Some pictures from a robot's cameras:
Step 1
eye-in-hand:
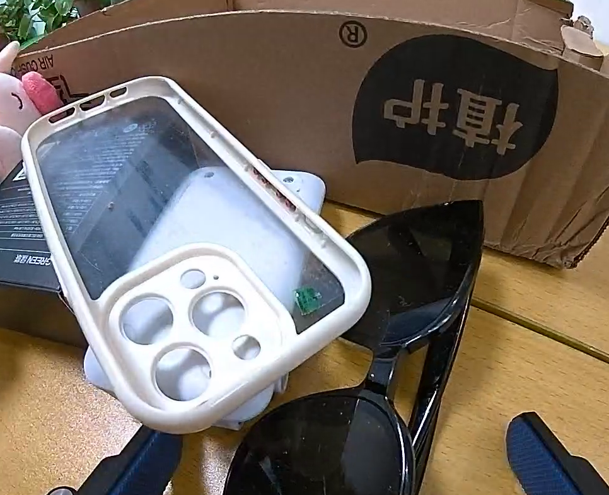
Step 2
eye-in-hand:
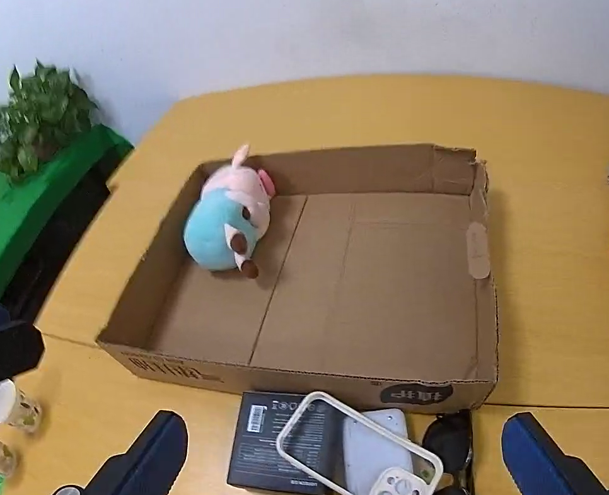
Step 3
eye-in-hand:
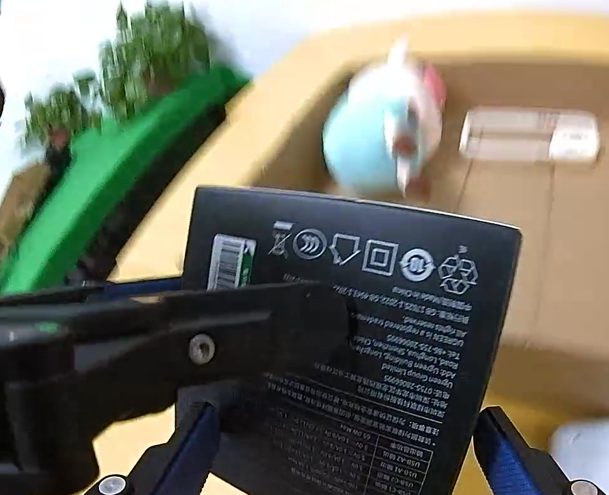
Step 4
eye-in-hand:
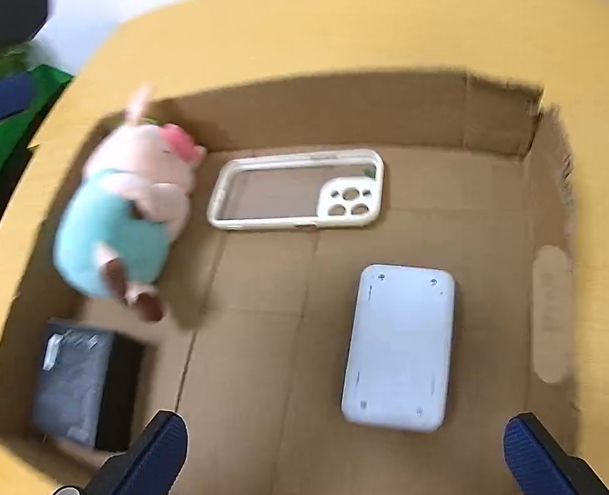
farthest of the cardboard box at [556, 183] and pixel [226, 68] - pixel [226, 68]
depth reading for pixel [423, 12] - 45.4cm
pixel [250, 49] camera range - 50.2cm
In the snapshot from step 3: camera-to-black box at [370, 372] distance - 10.2cm
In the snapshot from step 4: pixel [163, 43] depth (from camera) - 60.9cm
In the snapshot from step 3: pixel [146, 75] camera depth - 100.7cm
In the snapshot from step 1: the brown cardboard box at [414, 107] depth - 12.5cm
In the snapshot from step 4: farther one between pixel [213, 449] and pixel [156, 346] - pixel [156, 346]
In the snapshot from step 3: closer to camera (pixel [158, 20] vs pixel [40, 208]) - pixel [158, 20]
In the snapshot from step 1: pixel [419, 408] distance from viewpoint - 10.6cm
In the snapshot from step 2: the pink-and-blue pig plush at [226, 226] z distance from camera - 48.8cm
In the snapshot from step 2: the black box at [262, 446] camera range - 34.3cm
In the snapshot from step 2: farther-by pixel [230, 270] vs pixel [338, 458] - 22.4cm
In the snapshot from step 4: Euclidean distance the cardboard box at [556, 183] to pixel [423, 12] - 37.8cm
